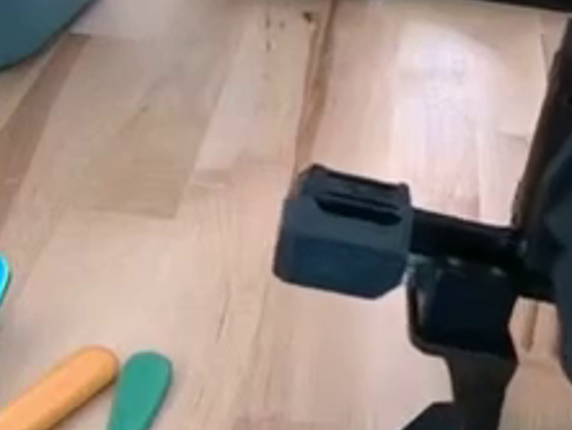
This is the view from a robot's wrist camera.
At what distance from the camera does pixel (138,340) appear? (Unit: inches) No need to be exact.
13 inches

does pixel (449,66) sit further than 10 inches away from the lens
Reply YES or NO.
YES

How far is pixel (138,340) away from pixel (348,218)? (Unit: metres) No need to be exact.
0.14 metres

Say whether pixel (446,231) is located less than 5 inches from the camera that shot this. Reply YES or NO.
NO

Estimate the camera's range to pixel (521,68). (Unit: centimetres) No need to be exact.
52 centimetres

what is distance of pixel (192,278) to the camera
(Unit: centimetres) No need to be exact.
36 centimetres

